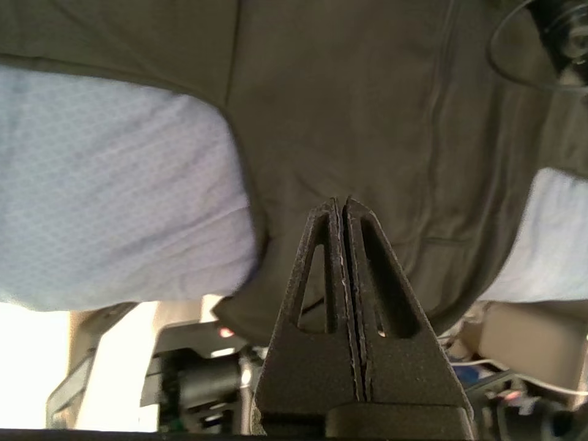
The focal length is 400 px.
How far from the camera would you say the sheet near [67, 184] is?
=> about 29.1cm
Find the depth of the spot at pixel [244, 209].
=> about 37.3cm
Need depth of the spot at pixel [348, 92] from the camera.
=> about 39.9cm
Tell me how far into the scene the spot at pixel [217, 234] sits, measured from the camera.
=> about 37.2cm
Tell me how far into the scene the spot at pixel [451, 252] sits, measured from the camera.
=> about 54.7cm
